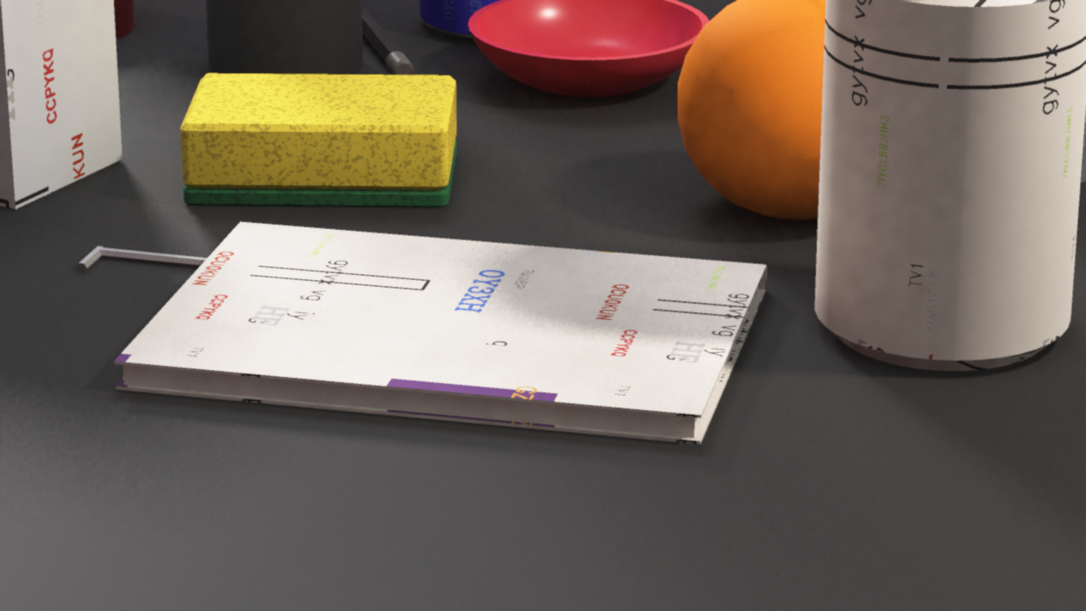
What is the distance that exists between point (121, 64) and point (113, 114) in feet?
0.39

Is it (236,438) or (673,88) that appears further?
(673,88)

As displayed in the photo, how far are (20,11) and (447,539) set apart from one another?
0.30 meters

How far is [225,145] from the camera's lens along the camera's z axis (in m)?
1.02

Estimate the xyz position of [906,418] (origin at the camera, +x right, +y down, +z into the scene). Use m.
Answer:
(0.104, 0.033, 0.871)

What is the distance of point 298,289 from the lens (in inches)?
36.95

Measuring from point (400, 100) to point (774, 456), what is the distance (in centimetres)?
25.6

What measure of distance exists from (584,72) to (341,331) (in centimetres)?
24.0

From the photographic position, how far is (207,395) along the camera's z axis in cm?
88.4

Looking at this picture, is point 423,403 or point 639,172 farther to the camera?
point 639,172

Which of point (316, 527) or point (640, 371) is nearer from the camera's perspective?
point (316, 527)

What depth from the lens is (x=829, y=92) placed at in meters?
0.90

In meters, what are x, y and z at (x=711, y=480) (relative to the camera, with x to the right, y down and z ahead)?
(0.046, 0.048, 0.833)

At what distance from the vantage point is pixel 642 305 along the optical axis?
927 millimetres

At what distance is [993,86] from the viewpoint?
0.86 metres

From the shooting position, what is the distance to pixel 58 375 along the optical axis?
35.43 inches

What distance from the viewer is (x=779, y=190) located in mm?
992
